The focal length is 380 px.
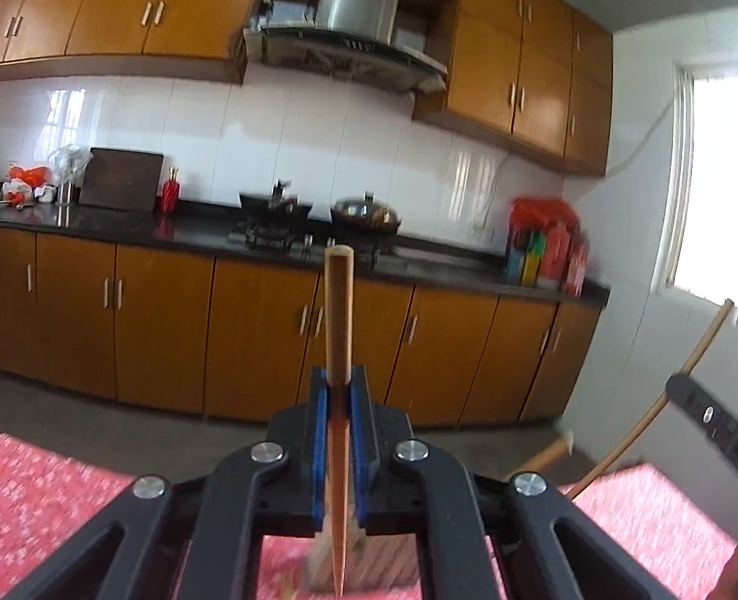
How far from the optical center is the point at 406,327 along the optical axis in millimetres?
1583

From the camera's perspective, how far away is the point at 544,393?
1949mm

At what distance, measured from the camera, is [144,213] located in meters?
1.561

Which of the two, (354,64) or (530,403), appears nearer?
(354,64)

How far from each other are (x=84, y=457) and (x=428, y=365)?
4.828 ft

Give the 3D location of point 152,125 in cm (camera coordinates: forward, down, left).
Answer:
(156.2, -88.0, 108.6)

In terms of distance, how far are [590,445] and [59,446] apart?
256.1 cm

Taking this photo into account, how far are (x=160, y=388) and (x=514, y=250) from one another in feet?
6.530

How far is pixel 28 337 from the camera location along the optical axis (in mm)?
1149

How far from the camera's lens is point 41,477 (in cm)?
31.8

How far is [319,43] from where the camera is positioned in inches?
50.16

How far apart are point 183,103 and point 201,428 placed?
5.127ft

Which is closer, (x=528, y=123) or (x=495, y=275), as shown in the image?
(x=528, y=123)

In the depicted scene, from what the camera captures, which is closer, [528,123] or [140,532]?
[140,532]

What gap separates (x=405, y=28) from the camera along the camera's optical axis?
1743 millimetres

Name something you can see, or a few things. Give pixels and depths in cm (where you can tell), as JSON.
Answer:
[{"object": "red floral cloth", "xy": [28, 500]}, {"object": "orange wooden cabinets", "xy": [122, 4], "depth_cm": 101.9}]

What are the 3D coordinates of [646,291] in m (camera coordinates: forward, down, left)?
(1.614, -0.025, -1.460)

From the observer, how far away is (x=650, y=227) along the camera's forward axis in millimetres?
1603
